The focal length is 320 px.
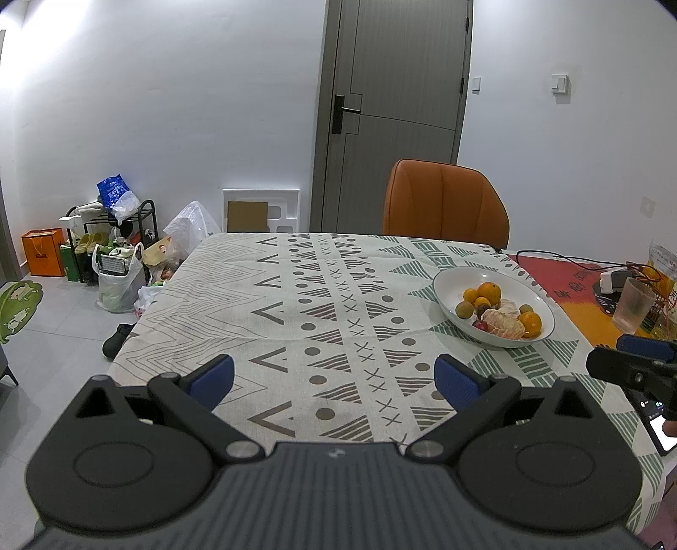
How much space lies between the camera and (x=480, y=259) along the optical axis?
25.23 inches

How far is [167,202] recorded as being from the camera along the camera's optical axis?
170.0 cm

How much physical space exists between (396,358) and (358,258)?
0.261 meters

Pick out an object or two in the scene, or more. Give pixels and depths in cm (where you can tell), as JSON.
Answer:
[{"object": "white bowl", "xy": [449, 284], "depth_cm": 48.6}, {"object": "shoe rack", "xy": [149, 211], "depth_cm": 164.2}, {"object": "orange chair", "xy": [444, 203], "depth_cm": 96.3}, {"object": "plastic cup", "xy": [635, 305]}]

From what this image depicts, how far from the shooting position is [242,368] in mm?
325

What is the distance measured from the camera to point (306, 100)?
5.045 feet

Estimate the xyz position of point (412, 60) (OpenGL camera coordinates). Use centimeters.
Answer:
(44.8, 129.6, -146.3)

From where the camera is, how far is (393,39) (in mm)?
1393

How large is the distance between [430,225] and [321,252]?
0.498 meters

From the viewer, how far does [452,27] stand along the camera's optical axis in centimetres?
135.7

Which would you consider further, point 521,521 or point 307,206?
point 307,206

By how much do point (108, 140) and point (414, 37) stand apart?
195.2cm

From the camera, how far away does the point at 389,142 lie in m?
1.707

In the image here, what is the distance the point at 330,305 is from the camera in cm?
43.7

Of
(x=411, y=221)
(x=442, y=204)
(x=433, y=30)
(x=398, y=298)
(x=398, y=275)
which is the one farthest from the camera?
(x=433, y=30)

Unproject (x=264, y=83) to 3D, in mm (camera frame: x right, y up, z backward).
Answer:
(-393, 1095, -1454)

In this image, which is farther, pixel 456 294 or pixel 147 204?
pixel 147 204

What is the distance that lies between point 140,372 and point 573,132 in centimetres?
142.8
